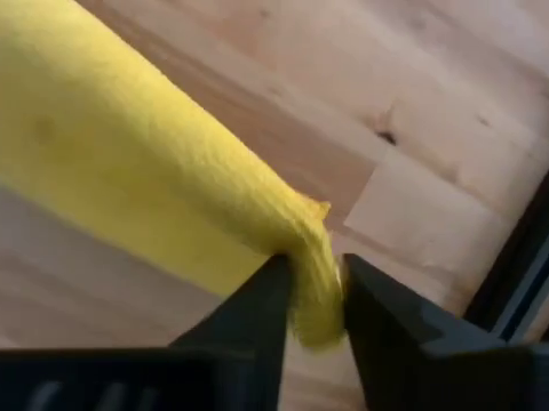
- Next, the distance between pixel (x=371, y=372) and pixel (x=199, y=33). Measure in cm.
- About 14.9 centimetres.
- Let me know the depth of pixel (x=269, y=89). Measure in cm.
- About 17.1 centimetres.
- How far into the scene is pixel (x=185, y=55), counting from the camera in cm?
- About 16.4 centimetres.
